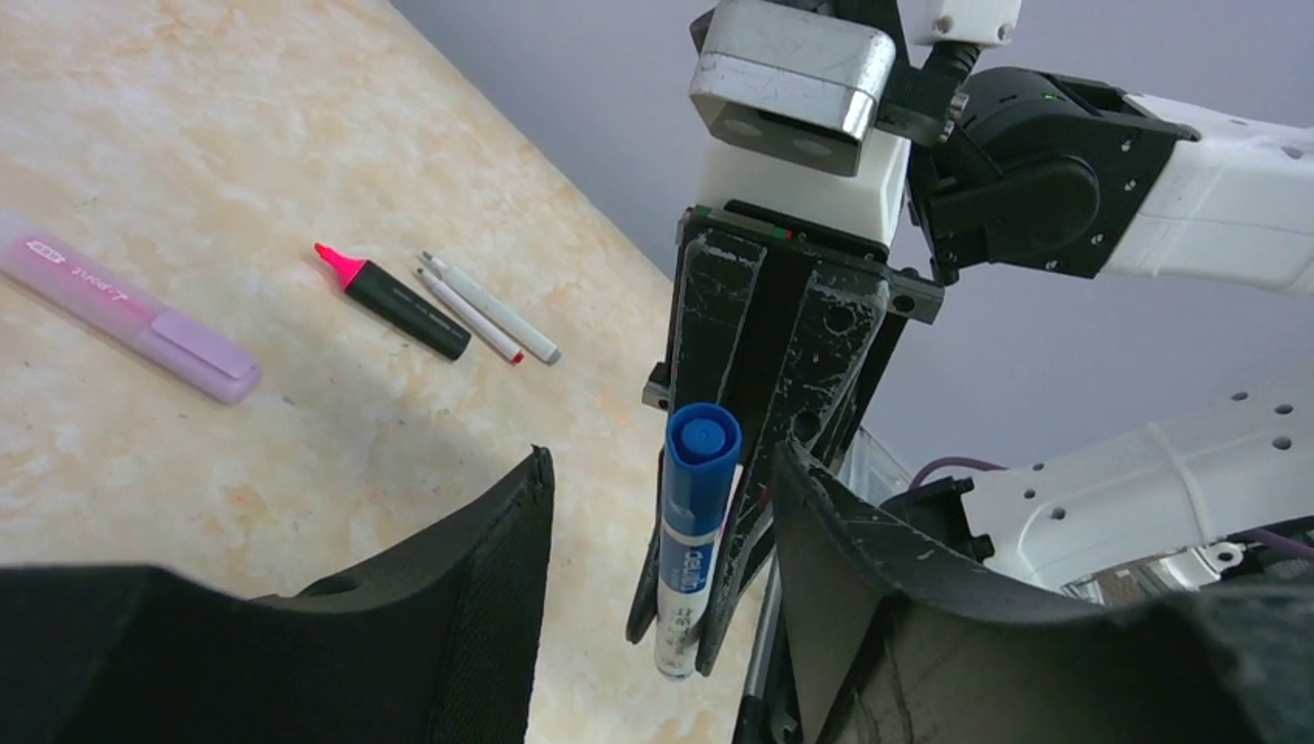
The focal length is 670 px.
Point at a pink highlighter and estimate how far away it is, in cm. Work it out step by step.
Position in the image: (132, 303)
Edge pixels: (106, 333), (134, 287)
Size in the image = sqrt((134 - 106)^2 + (333 - 287)^2) = 54 px
Actual size ≈ 2.2 cm
Distance = focal length * actual size / size in the image = 670 * 2.2 / 54 = 27.3 cm
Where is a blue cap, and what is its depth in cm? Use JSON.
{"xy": [701, 450], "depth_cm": 13.7}
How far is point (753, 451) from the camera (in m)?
0.199
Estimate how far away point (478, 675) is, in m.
0.078
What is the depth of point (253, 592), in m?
0.266
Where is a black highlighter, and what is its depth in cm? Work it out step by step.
Position in the image: (395, 303)
Edge pixels: (314, 245), (462, 353)
Size in the image = sqrt((462 - 314)^2 + (353 - 245)^2) = 183 px
Actual size ≈ 10.0 cm
Distance = focal length * actual size / size in the image = 670 * 10.0 / 183 = 36.6 cm
